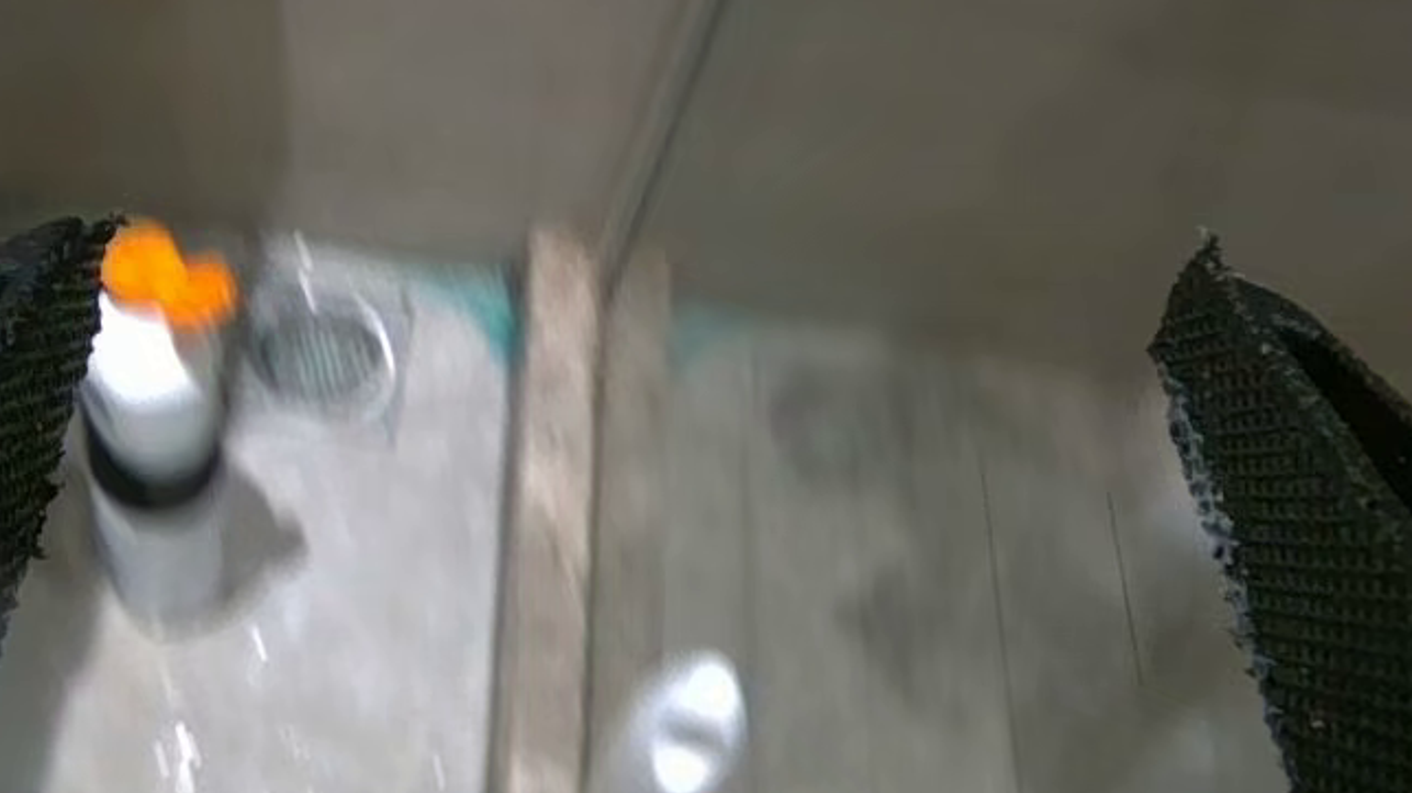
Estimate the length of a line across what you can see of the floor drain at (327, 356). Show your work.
Real size ≈ 8.7 cm
Edges: (249, 356), (391, 356)
Size in pixels = 391 - 249 = 142 px
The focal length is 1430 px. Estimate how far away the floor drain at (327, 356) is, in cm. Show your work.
Depth = focal length * real size / size in pixels = 1430 * 8.7 / 142 = 87.6 cm
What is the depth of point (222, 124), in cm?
74.8
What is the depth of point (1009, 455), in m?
0.862
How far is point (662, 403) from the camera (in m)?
0.845
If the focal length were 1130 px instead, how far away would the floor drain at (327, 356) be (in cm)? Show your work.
Depth = focal length * real size / size in pixels = 1130 * 8.7 / 142 = 69.2 cm
